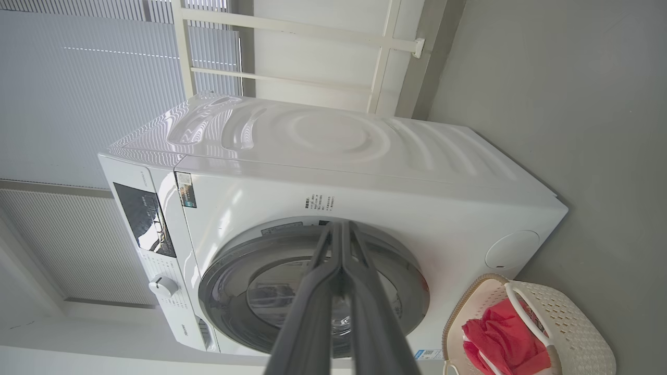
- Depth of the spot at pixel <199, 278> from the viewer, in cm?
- Roughly 54.5 centimeters from the viewpoint.
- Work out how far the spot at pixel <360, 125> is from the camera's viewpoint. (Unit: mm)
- 685 millimeters, roughly.
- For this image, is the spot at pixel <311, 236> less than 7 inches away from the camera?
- No.
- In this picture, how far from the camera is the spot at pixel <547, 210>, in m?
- 0.450 meters.
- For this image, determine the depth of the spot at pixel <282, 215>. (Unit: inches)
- Around 17.3 inches.
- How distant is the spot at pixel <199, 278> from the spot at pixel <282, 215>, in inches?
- About 10.3 inches, straight-line.
